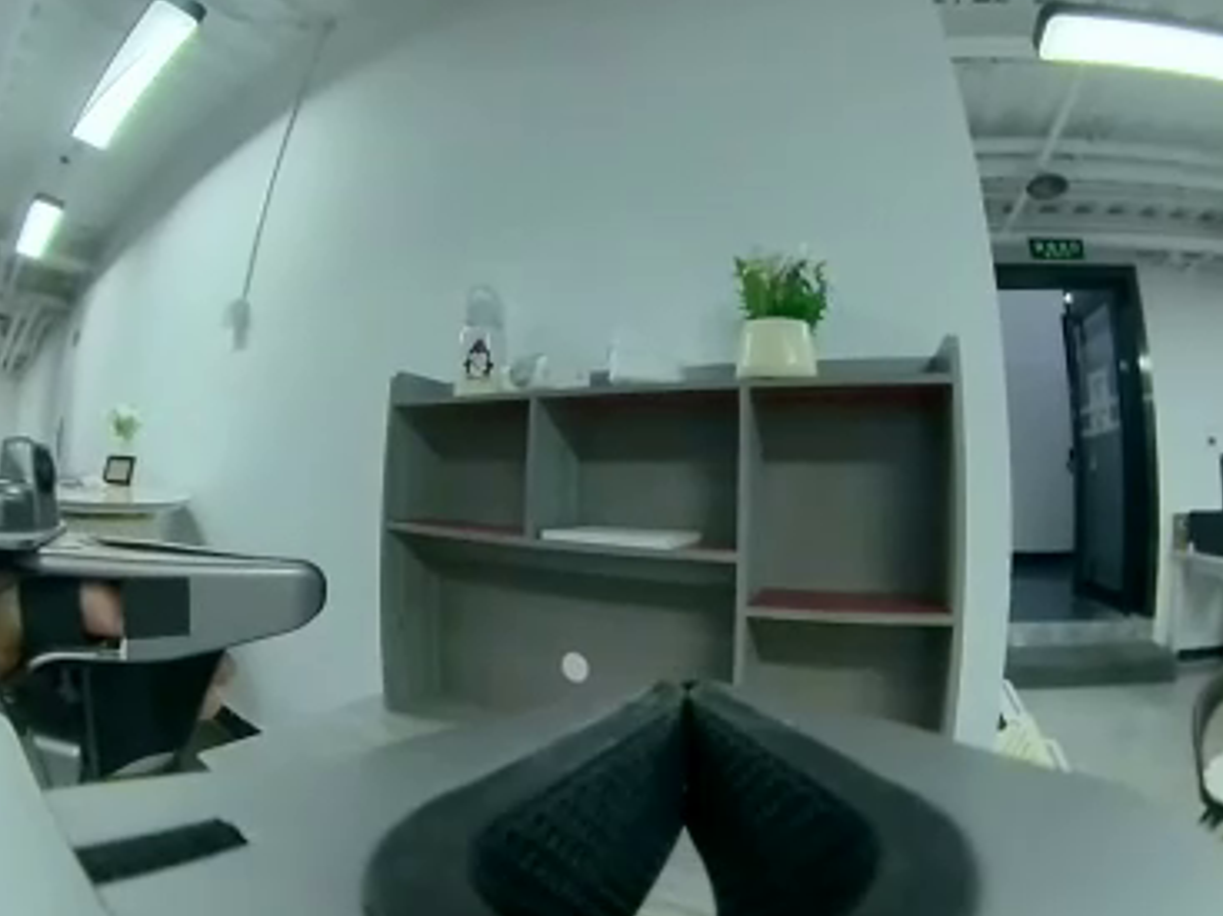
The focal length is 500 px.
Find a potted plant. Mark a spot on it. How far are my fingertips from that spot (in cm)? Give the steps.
Where the fingertips would meet: pixel (653, 678), depth ~ 10.7 cm
Potted plant: pixel (781, 291), depth ~ 59.7 cm
Ahead = object depth - fingertip depth = 59.7 - 10.7 = 49.0 cm
Right of the fingertips ~ 12.6 cm
Down from the fingertips ~ -23.9 cm
Distance = sqrt(ahead**2 + right**2 + down**2) = sqrt(49.0**2 + 12.6**2 + (-23.9)**2) = 56.0 cm
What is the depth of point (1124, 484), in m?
2.65
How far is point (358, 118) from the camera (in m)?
1.16
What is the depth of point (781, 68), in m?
0.77
